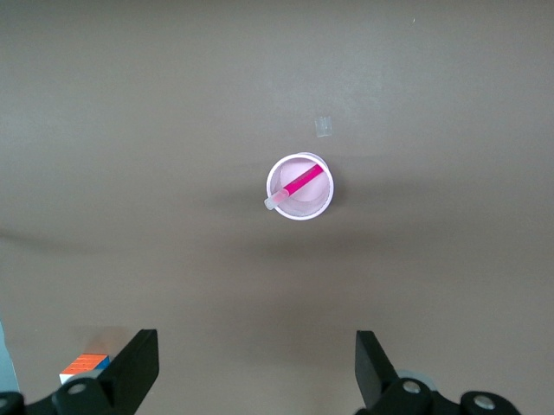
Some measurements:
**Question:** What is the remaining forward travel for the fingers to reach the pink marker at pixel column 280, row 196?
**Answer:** approximately 30 centimetres

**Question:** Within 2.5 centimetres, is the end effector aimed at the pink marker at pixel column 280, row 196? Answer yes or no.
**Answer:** no

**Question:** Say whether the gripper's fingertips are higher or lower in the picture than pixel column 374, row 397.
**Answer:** higher

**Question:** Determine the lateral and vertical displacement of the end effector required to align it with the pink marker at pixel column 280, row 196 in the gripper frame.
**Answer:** 1 centimetre right, 6 centimetres up

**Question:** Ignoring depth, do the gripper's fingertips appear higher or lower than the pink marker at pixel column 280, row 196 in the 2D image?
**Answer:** lower

